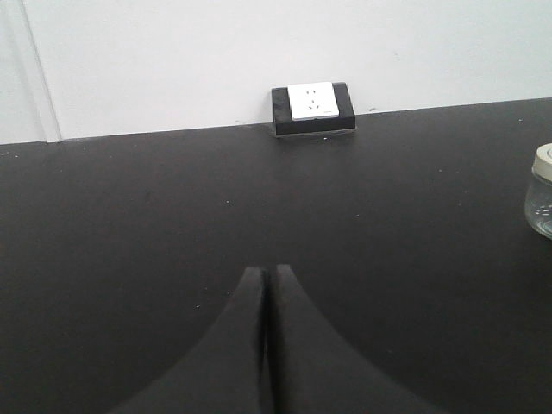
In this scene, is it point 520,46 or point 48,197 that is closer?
point 48,197

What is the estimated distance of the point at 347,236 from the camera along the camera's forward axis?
0.454 m

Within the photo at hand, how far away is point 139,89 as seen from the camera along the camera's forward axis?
2.682 ft

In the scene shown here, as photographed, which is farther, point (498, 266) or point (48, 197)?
point (48, 197)

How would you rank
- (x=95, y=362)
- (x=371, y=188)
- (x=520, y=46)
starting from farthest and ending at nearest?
(x=520, y=46), (x=371, y=188), (x=95, y=362)

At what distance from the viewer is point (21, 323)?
360 millimetres

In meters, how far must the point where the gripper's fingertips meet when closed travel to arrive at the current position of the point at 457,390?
0.228

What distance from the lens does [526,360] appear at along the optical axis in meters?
0.296

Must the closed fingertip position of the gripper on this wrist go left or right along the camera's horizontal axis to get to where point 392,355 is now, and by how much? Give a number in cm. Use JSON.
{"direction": "right", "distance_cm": 9.0}

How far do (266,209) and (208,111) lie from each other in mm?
389

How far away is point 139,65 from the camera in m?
0.797

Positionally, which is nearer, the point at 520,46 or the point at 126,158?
the point at 126,158

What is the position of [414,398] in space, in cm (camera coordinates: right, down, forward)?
(2.1, 3.0, 6.1)

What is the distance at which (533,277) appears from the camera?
0.373 m

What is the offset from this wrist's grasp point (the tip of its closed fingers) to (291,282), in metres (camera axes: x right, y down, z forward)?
(0.006, -0.005, -0.010)

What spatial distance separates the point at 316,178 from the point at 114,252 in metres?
0.283

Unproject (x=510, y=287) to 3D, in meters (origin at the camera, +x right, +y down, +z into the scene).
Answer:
(0.206, 0.087, 0.364)

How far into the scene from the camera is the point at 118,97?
2.694 feet

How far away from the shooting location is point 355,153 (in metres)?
0.667

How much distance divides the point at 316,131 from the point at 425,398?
1.817ft

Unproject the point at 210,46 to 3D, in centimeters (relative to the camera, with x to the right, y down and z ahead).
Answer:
(-10.5, -25.9, 79.1)

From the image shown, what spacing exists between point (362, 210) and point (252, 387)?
45.5 centimetres

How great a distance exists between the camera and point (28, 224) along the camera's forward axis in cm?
52.1

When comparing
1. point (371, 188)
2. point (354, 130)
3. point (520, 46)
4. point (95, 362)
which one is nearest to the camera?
point (95, 362)

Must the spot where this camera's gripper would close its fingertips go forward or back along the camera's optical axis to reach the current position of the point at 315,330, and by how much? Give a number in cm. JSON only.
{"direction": "back", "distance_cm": 3.7}

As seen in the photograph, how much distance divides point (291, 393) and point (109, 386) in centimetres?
28.3

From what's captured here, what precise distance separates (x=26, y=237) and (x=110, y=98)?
1.317 ft
